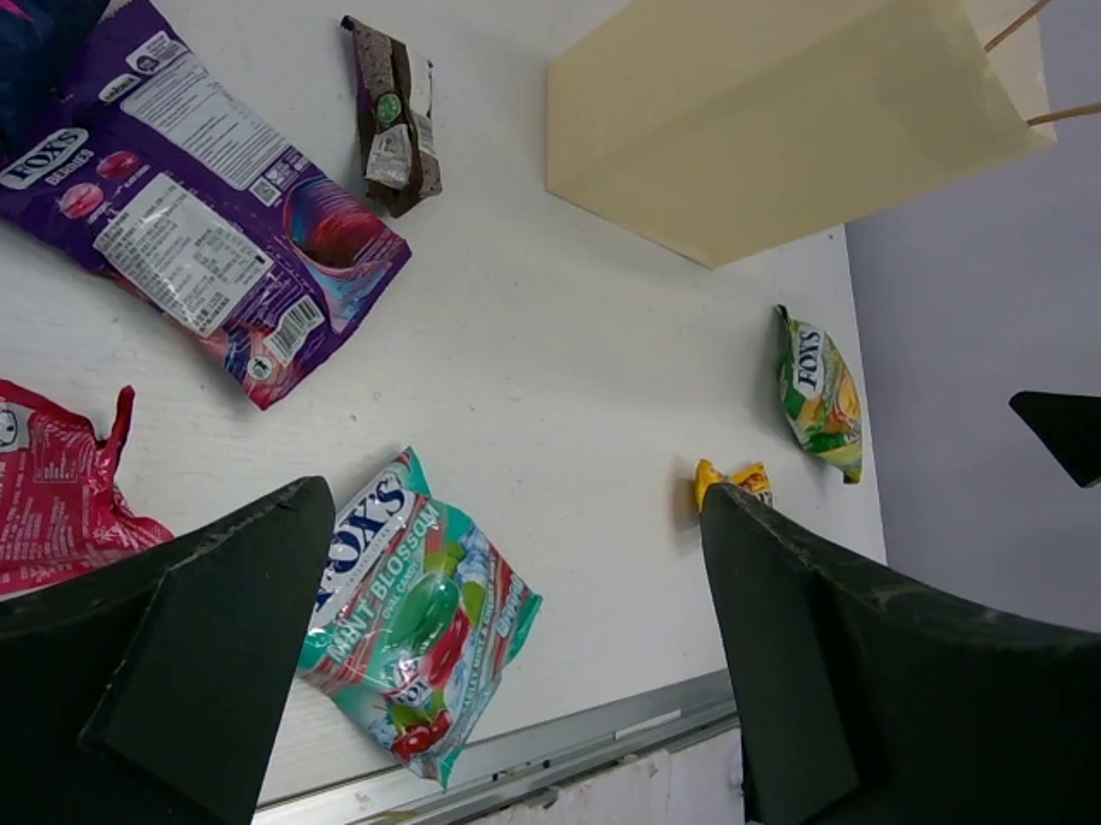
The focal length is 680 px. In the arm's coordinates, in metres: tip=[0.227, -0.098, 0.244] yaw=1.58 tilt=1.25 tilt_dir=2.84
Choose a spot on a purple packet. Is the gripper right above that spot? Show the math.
Purple packet: pixel (155, 179)
Where the gripper would land: (201, 542)
Offset right in the image ≈ -0.049 m
Offset up in the image ≈ 0.154 m
Image right, in the arm's axes = (cos(yaw), sin(yaw)) = (cos(1.58), sin(1.58)) = (-0.009, 1.000)
Image up, in the arm's axes = (-sin(yaw), cos(yaw)) = (-1.000, -0.009)
Move = offset right × image right + offset up × image up = -0.049 × (-0.009, 1.000) + 0.154 × (-1.000, -0.009) = (-0.154, -0.050) m
Target = tip + move = (0.227, -0.098) + (-0.154, -0.050) = (0.073, -0.148) m
Distance to move = √((-0.154)² + (-0.050)²) = 0.162 m
Lined up (within 0.02 m)? 0.162 ≥ 0.02, so no
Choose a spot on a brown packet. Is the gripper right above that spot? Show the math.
Brown packet: pixel (391, 73)
Where the gripper would land: (201, 542)
Offset right in the image ≈ 0.063 m
Offset up in the image ≈ 0.274 m
Image right, in the arm's axes = (cos(yaw), sin(yaw)) = (cos(1.58), sin(1.58)) = (-0.009, 1.000)
Image up, in the arm's axes = (-sin(yaw), cos(yaw)) = (-1.000, -0.009)
Move = offset right × image right + offset up × image up = 0.063 × (-0.009, 1.000) + 0.274 × (-1.000, -0.009) = (-0.275, 0.061) m
Target = tip + move = (0.227, -0.098) + (-0.275, 0.061) = (-0.048, -0.037) m
Distance to move = √((-0.275)² + 0.061²) = 0.282 m
Lined up (within 0.02 m)? 0.282 ≥ 0.02, so no
